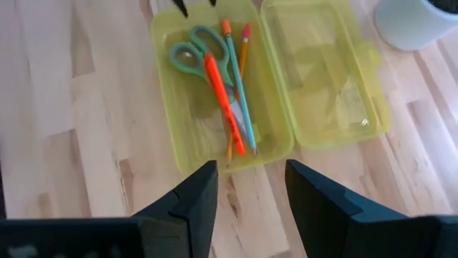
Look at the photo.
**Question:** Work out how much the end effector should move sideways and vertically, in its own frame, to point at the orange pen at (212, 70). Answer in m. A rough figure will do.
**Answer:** 0.04 metres left, then 0.02 metres up.

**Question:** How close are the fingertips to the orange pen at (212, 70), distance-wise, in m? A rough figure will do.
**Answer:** ~0.21 metres.

